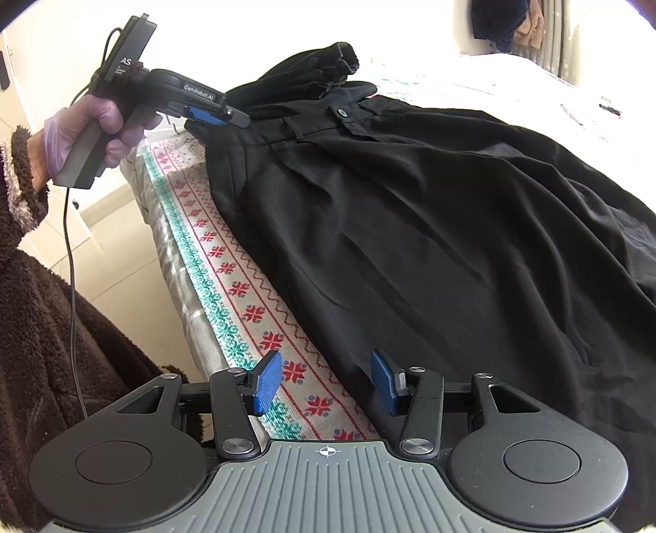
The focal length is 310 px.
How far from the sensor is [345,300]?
20.4 centimetres

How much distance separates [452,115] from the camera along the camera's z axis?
332 mm

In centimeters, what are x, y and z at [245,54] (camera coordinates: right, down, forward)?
(-39.0, -104.6, 106.9)

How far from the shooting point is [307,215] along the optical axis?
0.259 m

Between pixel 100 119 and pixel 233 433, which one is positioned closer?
pixel 233 433

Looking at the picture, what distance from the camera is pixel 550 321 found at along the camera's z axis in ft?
0.566

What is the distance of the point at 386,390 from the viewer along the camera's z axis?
100mm

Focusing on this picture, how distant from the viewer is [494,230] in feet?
0.746

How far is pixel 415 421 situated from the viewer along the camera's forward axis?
6.7 cm

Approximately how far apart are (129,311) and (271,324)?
93.3 cm

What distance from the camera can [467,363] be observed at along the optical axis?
0.167 m

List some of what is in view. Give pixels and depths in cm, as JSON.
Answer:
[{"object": "bed", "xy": [246, 299], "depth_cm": 22.1}]

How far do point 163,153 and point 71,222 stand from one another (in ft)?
3.057

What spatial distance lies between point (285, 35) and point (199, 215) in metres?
1.374

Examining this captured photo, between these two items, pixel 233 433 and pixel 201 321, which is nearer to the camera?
pixel 233 433

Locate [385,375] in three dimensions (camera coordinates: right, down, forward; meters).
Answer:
(0.019, 0.032, 0.104)

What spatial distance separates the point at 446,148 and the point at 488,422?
334mm
